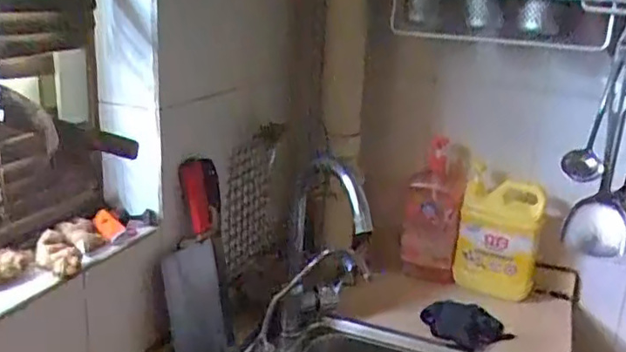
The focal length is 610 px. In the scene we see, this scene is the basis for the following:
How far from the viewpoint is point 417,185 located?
3.706 ft

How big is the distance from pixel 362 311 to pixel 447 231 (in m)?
0.224

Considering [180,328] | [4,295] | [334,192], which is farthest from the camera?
[334,192]

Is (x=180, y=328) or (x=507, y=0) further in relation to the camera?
(x=507, y=0)

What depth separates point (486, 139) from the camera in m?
1.108

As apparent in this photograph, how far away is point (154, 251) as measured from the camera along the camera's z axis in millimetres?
818

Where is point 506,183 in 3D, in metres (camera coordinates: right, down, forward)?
(0.357, 0.014, 1.110)

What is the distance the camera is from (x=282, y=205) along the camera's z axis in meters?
1.130

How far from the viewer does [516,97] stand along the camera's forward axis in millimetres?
1076

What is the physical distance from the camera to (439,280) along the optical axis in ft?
3.832

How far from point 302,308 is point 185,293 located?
21.3 cm

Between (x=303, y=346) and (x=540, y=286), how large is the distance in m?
0.455

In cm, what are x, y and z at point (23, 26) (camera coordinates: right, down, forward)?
(-30.7, -15.9, 64.9)

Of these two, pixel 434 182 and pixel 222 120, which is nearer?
pixel 222 120

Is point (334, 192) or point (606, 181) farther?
point (334, 192)

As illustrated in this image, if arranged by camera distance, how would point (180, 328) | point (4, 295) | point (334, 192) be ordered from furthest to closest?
point (334, 192) > point (180, 328) > point (4, 295)

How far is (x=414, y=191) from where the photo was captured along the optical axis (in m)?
1.134

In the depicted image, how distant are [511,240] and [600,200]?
0.179m

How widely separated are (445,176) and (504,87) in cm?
19.1

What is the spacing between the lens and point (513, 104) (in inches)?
42.59

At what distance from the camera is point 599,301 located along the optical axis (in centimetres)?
111.4

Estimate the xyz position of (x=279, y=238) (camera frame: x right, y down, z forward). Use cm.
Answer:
(-6.2, 11.5, 112.7)

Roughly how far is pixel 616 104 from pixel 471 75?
0.243 meters
